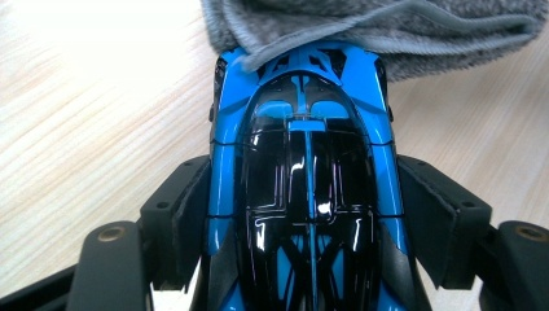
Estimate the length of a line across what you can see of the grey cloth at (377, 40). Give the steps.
Physical size: about 13.3 cm
Endpoints: (210, 40), (530, 40)
Apparent size = 530 - 210 = 320 px
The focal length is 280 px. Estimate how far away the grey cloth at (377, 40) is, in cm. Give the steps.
Depth = focal length * physical size / apparent size = 280 * 13.3 / 320 = 11.6 cm
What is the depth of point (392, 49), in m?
0.120
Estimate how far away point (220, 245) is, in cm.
7.8
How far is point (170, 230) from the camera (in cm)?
6.3
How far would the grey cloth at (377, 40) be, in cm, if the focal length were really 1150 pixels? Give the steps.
Depth = focal length * physical size / apparent size = 1150 * 13.3 / 320 = 47.8 cm
